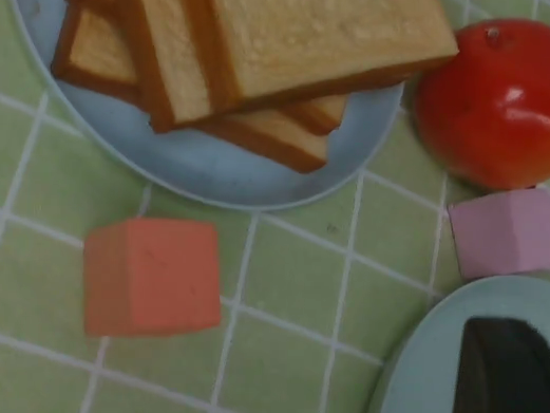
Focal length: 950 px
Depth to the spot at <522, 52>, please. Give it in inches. about 15.6 inches
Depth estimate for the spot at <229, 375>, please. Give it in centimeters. about 36.0 centimeters
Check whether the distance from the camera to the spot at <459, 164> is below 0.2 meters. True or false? false
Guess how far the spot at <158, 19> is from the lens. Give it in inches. about 12.6 inches
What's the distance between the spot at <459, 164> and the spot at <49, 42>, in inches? about 7.3 inches
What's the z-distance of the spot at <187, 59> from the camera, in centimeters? about 32.1 centimeters
